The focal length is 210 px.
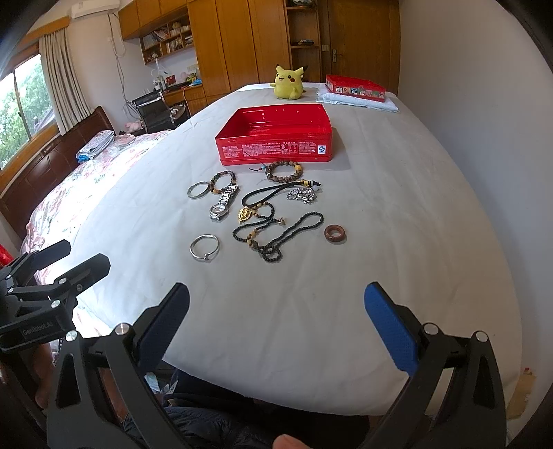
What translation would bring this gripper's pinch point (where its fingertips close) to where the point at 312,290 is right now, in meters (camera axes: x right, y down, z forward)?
(0.040, 0.040, 0.111)

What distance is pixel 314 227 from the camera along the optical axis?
1.004ft

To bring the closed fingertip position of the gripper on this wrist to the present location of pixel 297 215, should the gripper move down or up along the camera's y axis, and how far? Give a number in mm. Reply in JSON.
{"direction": "up", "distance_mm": 54}

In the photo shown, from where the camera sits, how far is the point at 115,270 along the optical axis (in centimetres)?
28.2

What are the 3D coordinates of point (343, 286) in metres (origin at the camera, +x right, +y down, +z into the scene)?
(0.080, 0.072, 0.240)

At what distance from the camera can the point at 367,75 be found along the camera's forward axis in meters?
2.05

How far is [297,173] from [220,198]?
0.487ft

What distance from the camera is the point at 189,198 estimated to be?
38.5 centimetres

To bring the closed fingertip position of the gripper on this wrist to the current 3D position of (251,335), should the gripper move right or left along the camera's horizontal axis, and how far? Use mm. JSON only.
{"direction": "left", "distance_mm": 29}

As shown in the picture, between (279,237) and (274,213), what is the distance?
0.164 feet

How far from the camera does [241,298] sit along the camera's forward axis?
0.24 m

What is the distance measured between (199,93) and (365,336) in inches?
113.34

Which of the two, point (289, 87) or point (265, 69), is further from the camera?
point (265, 69)

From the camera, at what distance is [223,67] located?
6.146 feet

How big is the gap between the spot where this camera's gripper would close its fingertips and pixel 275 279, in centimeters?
13.0

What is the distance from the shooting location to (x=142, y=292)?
0.830ft

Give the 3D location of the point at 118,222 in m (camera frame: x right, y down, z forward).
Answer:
(-0.344, -0.007, 0.364)

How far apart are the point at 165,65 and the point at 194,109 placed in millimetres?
1216

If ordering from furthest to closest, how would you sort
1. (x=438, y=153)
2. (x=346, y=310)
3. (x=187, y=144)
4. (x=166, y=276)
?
(x=187, y=144) → (x=438, y=153) → (x=166, y=276) → (x=346, y=310)

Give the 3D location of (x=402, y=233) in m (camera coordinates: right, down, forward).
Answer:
(0.191, 0.011, 0.282)

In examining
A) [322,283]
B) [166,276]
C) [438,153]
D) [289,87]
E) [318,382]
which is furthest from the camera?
[289,87]

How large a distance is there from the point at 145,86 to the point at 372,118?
3.42m

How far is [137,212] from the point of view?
14.89 inches

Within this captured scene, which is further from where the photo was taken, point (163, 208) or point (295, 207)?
point (163, 208)

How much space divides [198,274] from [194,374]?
13.4 centimetres

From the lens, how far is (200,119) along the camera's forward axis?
73.5 centimetres
